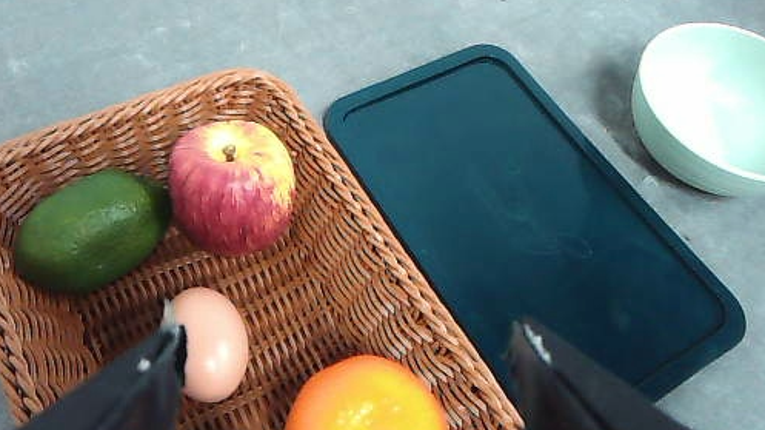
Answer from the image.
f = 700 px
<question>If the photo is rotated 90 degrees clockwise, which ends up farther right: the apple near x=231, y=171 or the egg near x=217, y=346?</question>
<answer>The apple.</answer>
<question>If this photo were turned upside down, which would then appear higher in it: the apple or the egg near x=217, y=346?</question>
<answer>The egg.</answer>
